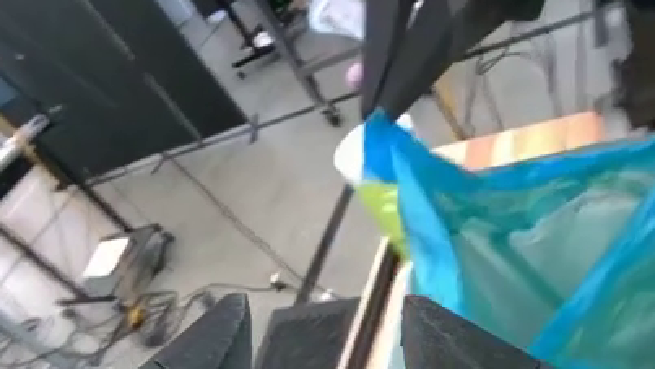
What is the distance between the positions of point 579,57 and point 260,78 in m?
2.69

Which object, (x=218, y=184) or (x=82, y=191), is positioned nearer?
(x=82, y=191)

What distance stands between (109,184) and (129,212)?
0.75m

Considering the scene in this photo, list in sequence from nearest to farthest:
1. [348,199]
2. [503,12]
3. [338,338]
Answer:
[503,12]
[338,338]
[348,199]

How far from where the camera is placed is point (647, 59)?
1.889 ft

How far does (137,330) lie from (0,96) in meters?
1.34

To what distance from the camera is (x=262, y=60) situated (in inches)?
186.63

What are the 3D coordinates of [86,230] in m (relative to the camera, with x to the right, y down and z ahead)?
(-1.709, 0.321, 3.599)

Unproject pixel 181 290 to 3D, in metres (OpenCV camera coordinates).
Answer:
(-0.774, 0.557, 2.693)

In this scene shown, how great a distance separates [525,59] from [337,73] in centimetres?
130.0

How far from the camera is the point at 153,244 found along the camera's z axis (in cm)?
312.2

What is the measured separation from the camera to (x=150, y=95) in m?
3.71

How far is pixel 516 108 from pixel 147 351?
6.576 ft

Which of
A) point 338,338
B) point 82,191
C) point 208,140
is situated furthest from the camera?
point 208,140

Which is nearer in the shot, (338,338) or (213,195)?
(338,338)

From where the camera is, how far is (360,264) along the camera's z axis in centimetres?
210.0

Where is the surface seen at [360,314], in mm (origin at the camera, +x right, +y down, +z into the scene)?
(46, 189, 757)

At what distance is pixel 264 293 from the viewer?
228.1 cm

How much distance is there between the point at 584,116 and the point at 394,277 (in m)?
0.38

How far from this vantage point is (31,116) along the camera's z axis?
2.64 m

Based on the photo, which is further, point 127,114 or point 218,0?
point 218,0

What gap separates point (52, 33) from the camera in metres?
3.49

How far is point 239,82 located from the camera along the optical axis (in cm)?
468.7
